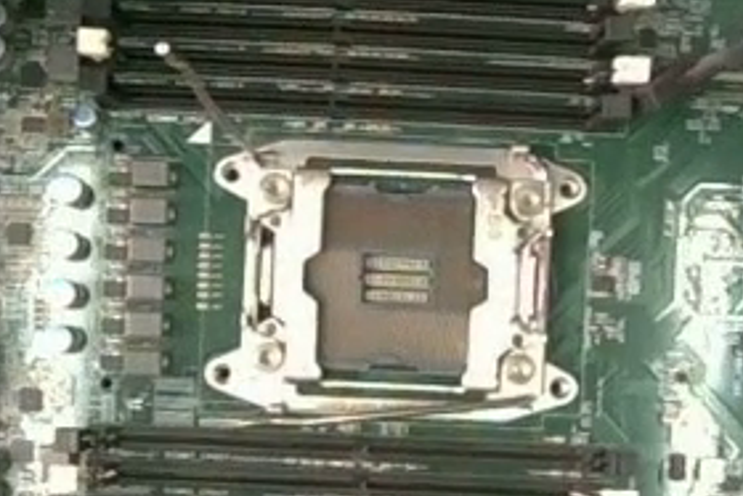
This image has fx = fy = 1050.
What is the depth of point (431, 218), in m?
0.290
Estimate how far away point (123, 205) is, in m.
0.291
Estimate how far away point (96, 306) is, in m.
0.292
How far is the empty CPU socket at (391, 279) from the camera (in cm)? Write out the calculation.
Physical size ≈ 8.3 cm
Endpoints: (245, 275), (548, 284)
Size in the image = √((548 - 245)² + (284 - 275)²) = 303 px
Depth = focal length · physical size / size in the image = 1050 · 8.3 / 303 = 28.8 cm
